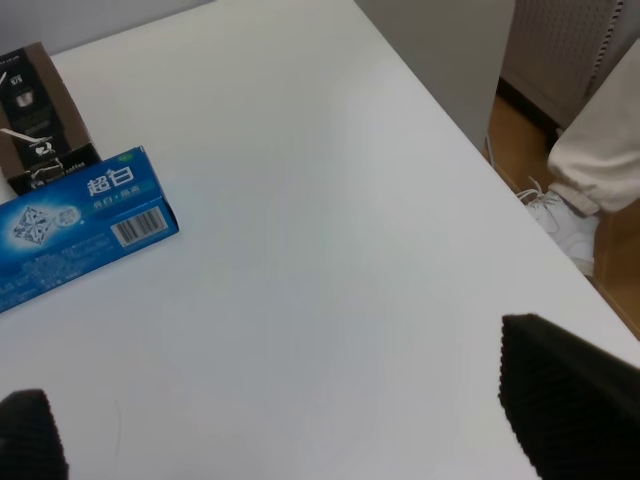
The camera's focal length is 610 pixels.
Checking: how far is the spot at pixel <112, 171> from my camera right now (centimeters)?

42.3 cm

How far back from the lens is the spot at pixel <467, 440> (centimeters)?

35.6 cm

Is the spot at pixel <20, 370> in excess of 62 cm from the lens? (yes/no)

no

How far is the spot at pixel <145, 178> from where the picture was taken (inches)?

16.8 in

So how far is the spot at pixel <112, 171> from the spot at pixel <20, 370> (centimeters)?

14.2 cm

